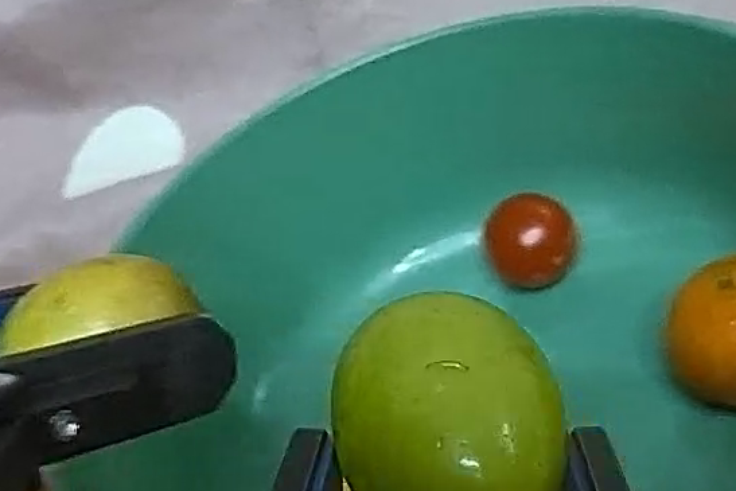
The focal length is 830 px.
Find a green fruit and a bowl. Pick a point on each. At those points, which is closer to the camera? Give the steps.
Green fruit: at (450, 417), depth ≈ 10.4 cm
Bowl: at (689, 144), depth ≈ 24.2 cm
Compare the depths: 10.4 < 24.2
Closer: green fruit
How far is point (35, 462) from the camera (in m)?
0.10
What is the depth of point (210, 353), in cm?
14.2
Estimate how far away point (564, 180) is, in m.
0.27
